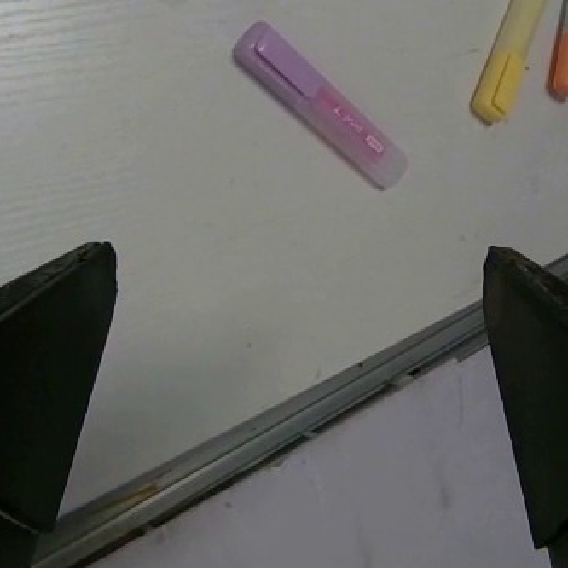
**Rotate the picture so its left edge becomes the top. Is the slim lilac highlighter at pixel [266, 55] now below or above the yellow highlighter at pixel [497, 89]? Answer in JSON.**
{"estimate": "above"}

**Would the left-right distance between the yellow highlighter at pixel [497, 89] and the slim lilac highlighter at pixel [266, 55] start shrinking if the yellow highlighter at pixel [497, 89] rolled toward the right of the picture? Answer in JSON.**
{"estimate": "no"}

